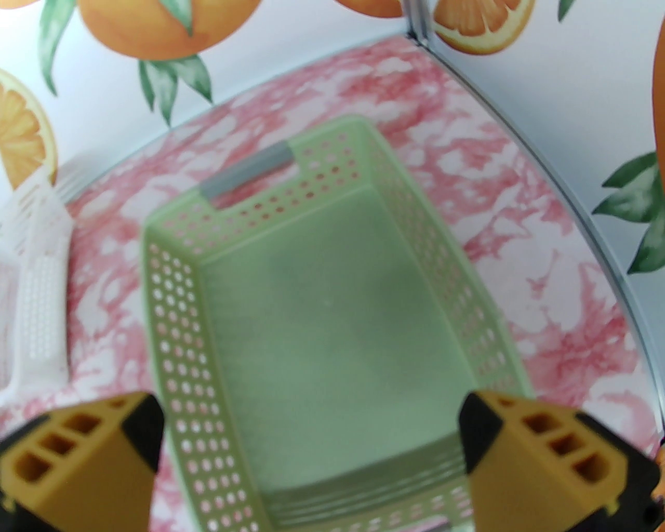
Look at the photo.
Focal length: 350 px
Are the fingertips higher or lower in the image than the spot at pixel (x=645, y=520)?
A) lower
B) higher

B

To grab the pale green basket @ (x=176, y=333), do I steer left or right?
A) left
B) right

A

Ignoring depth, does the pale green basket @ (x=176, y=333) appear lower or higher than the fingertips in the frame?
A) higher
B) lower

A

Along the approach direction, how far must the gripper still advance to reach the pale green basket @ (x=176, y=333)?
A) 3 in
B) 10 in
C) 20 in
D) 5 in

D

